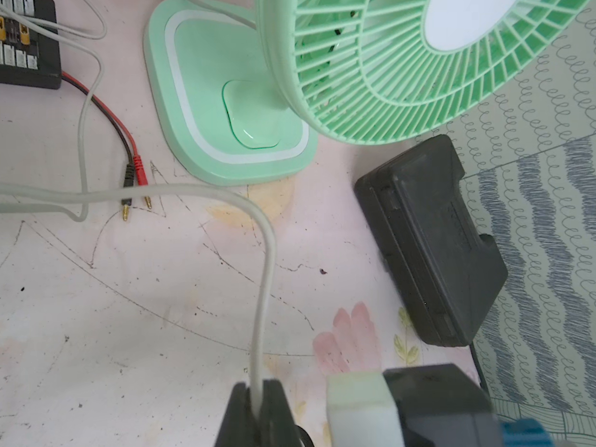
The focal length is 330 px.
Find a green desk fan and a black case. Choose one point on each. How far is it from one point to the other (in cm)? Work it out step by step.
Green desk fan: pixel (399, 24), depth: about 17.0 cm
Black case: pixel (447, 267), depth: about 41.1 cm
Offset across the image: about 22.8 cm
Depth offset = 41.1 - 17.0 = 24.1 cm
Distance = sqrt(offset across the image^2 + depth offset^2) = sqrt(22.8^2 + 24.1^2) = 33.2 cm
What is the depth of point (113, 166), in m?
0.281
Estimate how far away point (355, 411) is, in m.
0.094
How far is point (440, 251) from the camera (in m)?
0.411
